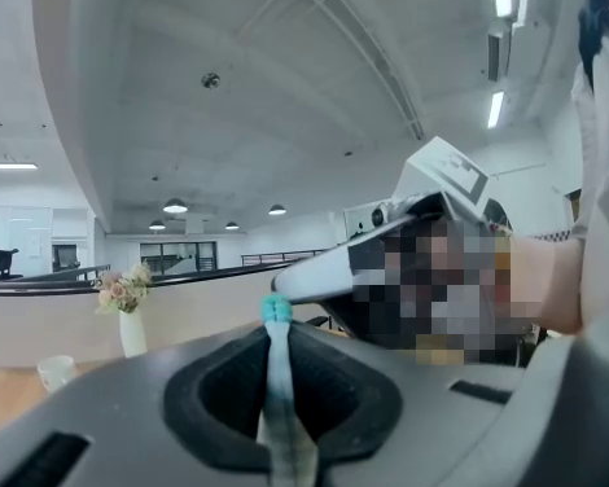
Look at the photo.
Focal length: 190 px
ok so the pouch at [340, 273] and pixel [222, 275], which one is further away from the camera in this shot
pixel [222, 275]
